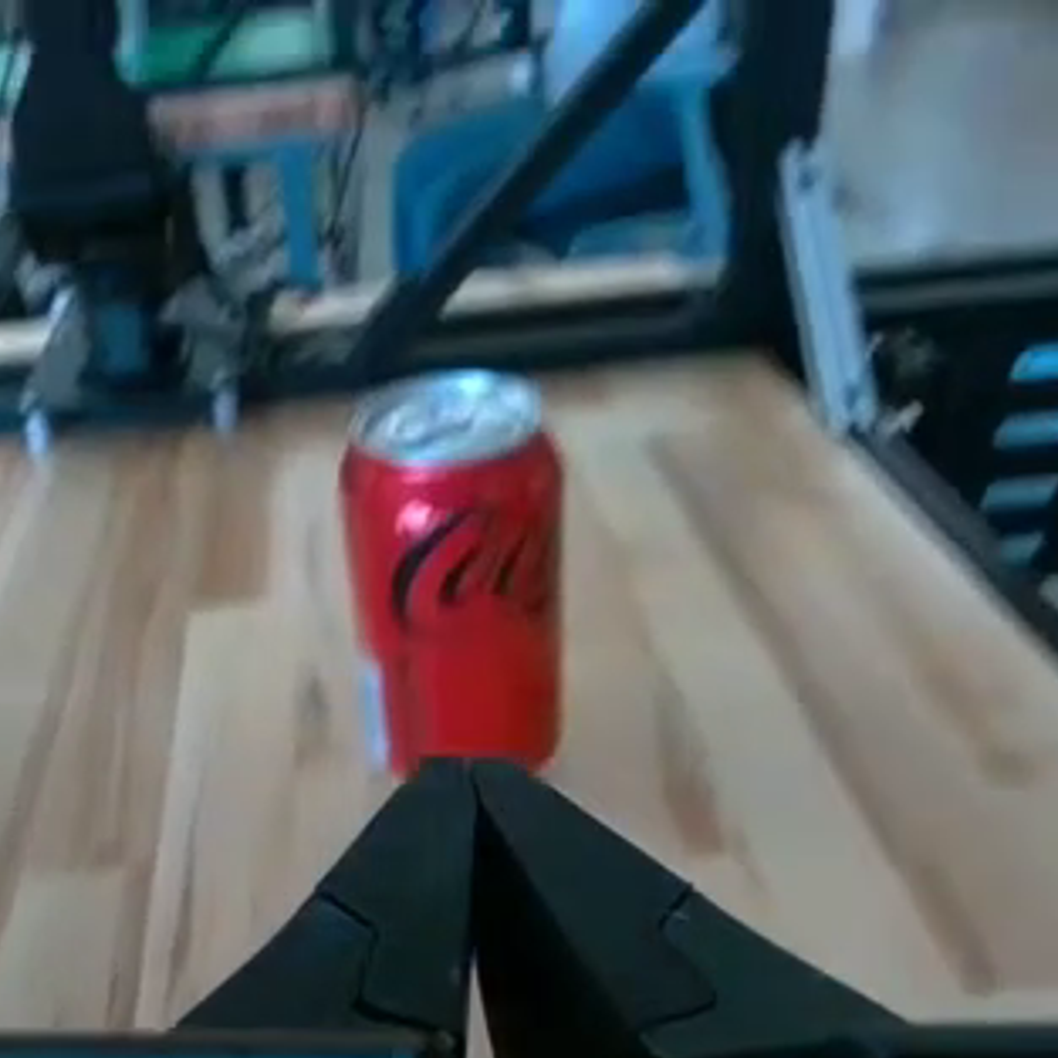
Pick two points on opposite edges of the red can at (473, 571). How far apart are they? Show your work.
Physical span ≈ 6.1 cm
Opposite edges: (351, 578), (560, 567)
Span in pixels = sqrt((560 - 351)^2 + (578 - 567)^2) = 209 px
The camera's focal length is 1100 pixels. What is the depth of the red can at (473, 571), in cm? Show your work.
Distance = focal length * physical span / span in pixels = 1100 * 6.1 / 209 = 32.1 cm
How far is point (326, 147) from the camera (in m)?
1.631
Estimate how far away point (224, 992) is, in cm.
6.3
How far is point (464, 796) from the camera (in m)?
0.094
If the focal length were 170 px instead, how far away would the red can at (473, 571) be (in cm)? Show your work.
Distance = focal length * physical span / span in pixels = 170 * 6.1 / 209 = 5.0 cm
